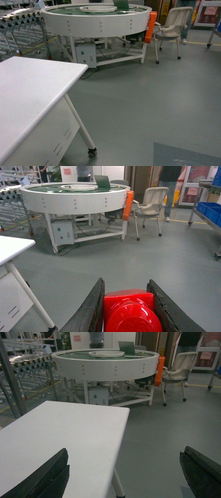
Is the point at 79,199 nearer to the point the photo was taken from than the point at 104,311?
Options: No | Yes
No
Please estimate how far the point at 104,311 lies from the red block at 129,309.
0.018m
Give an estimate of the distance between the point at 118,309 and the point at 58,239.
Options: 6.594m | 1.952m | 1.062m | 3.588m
1.952m
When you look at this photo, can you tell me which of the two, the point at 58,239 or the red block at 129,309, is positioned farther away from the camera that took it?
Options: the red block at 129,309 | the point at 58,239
the point at 58,239
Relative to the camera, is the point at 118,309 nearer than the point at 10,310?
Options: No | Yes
Yes
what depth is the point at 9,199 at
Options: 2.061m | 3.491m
2.061m
